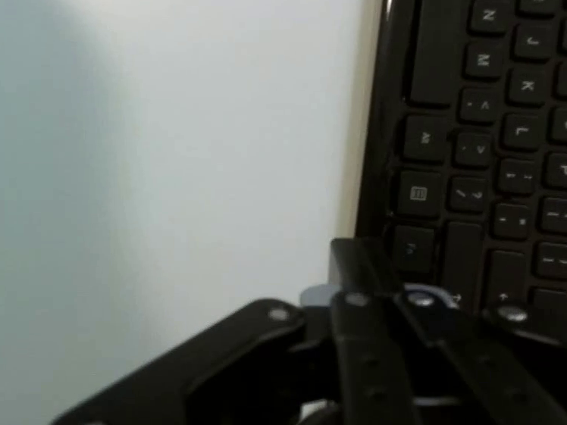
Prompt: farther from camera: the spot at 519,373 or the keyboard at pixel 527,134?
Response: the keyboard at pixel 527,134

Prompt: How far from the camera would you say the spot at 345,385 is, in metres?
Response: ~0.091 m

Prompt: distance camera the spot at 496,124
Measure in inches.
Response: ~9.6 in

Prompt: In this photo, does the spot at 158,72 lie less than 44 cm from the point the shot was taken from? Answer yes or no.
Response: yes

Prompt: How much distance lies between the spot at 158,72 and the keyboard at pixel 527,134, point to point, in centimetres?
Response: ~16.3 cm

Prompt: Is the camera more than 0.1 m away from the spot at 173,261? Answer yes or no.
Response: yes

